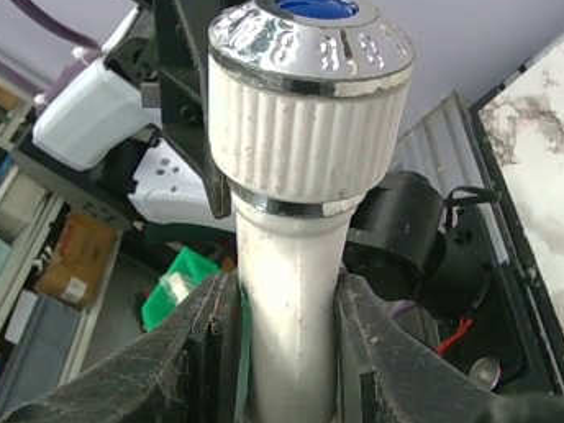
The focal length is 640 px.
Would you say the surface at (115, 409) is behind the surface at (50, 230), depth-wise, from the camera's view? no
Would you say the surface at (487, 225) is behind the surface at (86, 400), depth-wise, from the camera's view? yes
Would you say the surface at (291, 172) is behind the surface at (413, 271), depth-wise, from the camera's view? no
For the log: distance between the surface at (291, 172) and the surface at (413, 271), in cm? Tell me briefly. The distance of the surface at (291, 172) from the surface at (413, 271) is about 38.2 cm.
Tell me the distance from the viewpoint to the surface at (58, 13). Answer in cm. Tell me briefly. The depth of the surface at (58, 13) is 70.3 cm.
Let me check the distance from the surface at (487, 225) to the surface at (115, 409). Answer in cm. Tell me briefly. Measured point to point, the surface at (487, 225) and the surface at (115, 409) are 55.6 cm apart.
